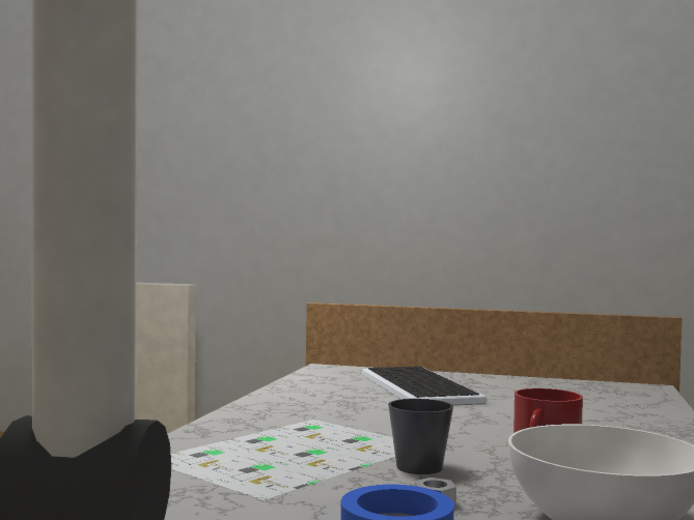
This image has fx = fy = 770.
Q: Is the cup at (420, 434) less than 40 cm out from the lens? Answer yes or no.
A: no
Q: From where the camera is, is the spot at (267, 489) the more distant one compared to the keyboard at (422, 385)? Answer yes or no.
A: no
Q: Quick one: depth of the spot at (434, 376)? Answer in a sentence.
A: The spot at (434, 376) has a depth from the camera of 144.4 cm.
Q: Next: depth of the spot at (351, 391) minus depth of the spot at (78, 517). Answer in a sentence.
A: Along the viewing axis, the spot at (351, 391) lies beyond the spot at (78, 517) by 97.2 cm.
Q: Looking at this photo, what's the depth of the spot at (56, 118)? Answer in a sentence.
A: Looking through the camera, the spot at (56, 118) is about 40.7 cm away.
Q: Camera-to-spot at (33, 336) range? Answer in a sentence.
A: The spot at (33, 336) appears at a camera distance of 42.4 cm.
